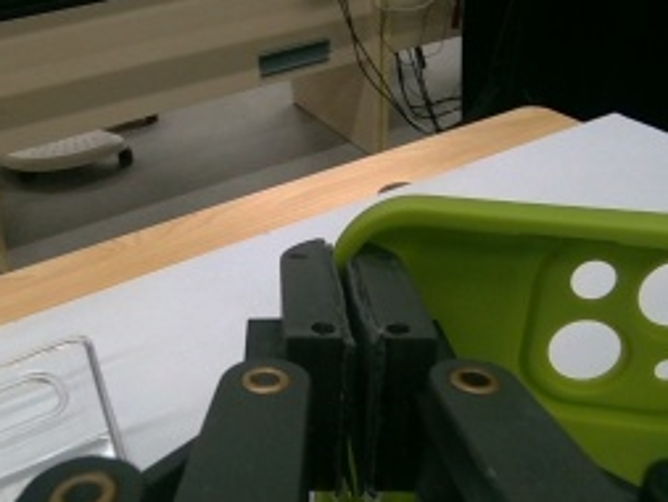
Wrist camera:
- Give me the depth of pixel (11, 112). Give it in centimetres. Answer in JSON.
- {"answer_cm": 126.9}
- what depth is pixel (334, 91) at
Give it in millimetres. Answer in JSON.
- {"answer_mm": 1957}
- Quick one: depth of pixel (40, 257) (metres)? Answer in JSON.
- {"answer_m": 1.513}
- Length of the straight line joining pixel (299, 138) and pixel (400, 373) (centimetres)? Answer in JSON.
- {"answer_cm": 199.0}
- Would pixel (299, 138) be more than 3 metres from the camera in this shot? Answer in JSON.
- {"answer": false}
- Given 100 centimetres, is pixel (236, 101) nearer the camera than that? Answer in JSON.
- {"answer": false}
